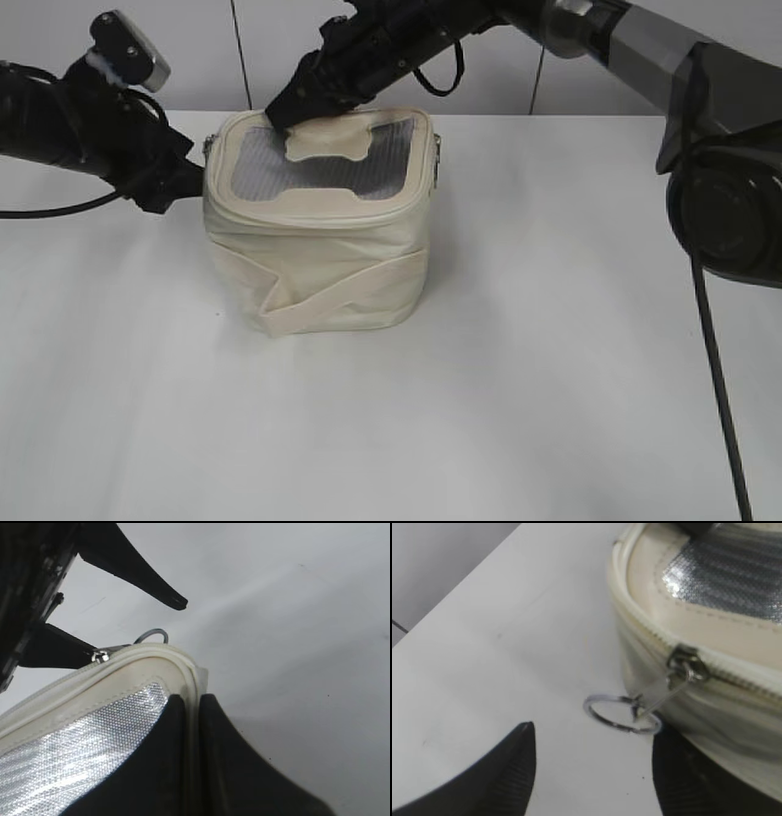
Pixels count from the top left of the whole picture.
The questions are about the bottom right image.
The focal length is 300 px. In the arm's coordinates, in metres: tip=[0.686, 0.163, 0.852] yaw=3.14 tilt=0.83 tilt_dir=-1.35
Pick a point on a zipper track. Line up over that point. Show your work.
Zipper track: pixel (709, 660)
Going straight down, the gripper lands at: (625, 769)
Offset right in the picture ≈ 0.042 m
Offset up in the picture ≈ 0.017 m
Picture right, in the arm's axes = (cos(yaw), sin(yaw)) = (cos(3.14), sin(3.14)) = (-1.000, 0.002)
Picture up, in the arm's axes = (-sin(yaw), cos(yaw)) = (-0.002, -1.000)
Move = offset right × picture right + offset up × picture up = 0.042 × (-1.000, 0.002) + 0.017 × (-0.002, -1.000) = (-0.042, -0.017) m
Target = tip + move = (0.686, 0.163) + (-0.042, -0.017) = (0.644, 0.146) m
Length of the move = √((-0.042)² + (-0.017)²) = 0.045 m
Lined up already (within 0.02 m)? 0.045 ≥ 0.02, so no
